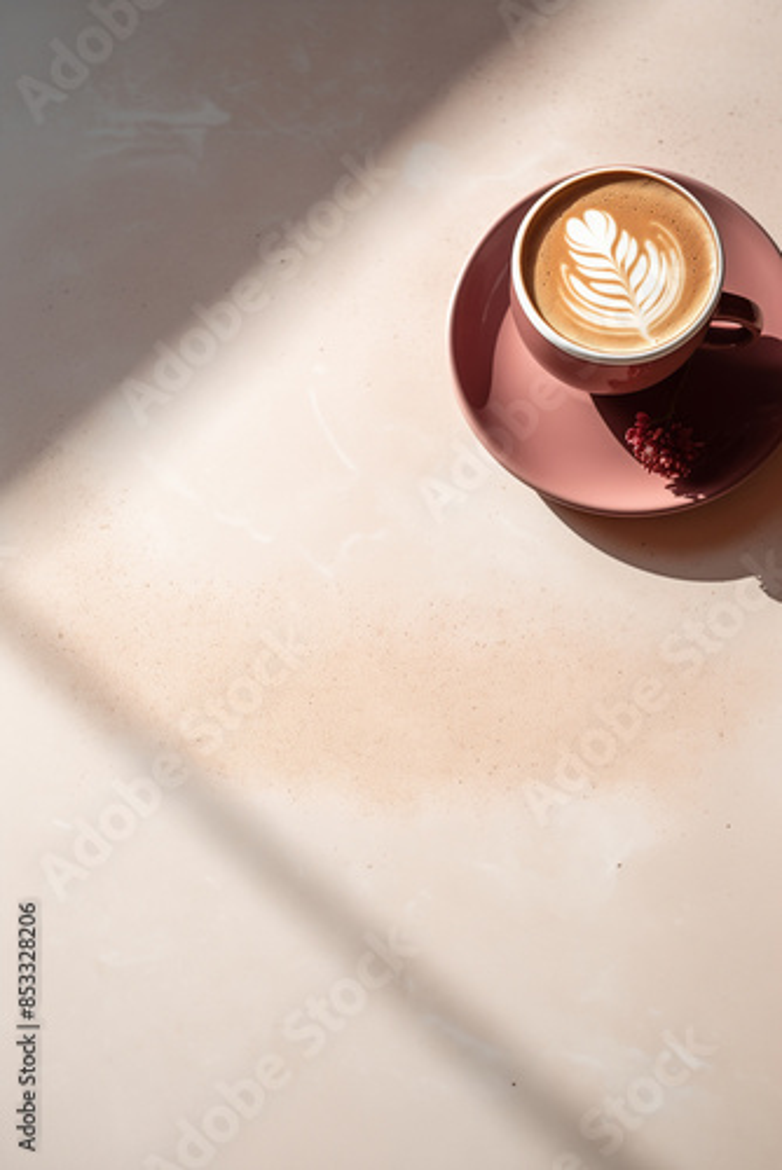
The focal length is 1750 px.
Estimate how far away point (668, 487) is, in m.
0.821
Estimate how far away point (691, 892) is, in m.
0.856
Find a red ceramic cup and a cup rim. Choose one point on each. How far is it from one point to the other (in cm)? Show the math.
Red ceramic cup: pixel (626, 363), depth: about 77.9 cm
Cup rim: pixel (595, 352), depth: about 78.0 cm
Difference across the image: about 1.4 cm
Depth difference = 78.0 - 77.9 = 0.1 cm
Straight-line distance = sqrt(difference across the image^2 + depth difference^2) = sqrt(1.4^2 + 0.1^2) = 1.4 cm
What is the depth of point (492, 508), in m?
0.872
